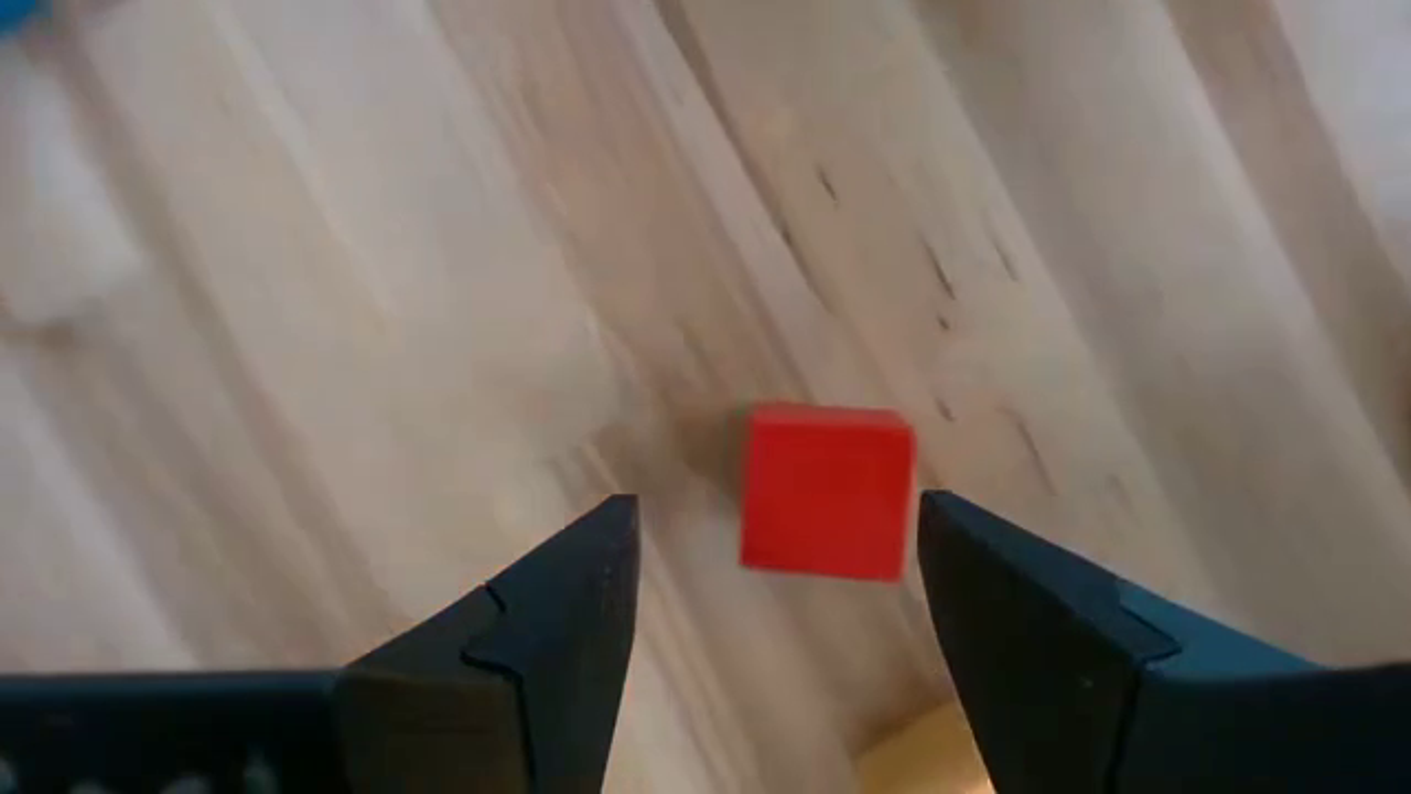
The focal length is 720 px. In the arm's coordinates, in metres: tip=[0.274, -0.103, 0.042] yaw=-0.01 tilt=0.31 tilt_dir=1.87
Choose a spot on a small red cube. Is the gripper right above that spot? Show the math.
Small red cube: at (827, 490)
Going straight down, the gripper lands at: (785, 491)
Error right in the picture ≈ 0.008 m
Error up in the picture ≈ 0.000 m
Picture right, in the arm's axes = (cos(yaw), sin(yaw)) = (cos(-0.01), sin(-0.01)) = (1.000, -0.010)
Picture up, in the arm's axes = (-sin(yaw), cos(yaw)) = (0.010, 1.000)
Move = error right × picture right + error up × picture up = 0.008 × (1.000, -0.010) + 0.000 × (0.010, 1.000) = (0.008, 0.000) m
New position = tip + move = (0.274, -0.103) + (0.008, 0.000) = (0.282, -0.103) m
Distance to move = √(0.008² + 0.000²) = 0.008 m
Lined up (within 0.02 m)? 0.008 < 0.02, so yes
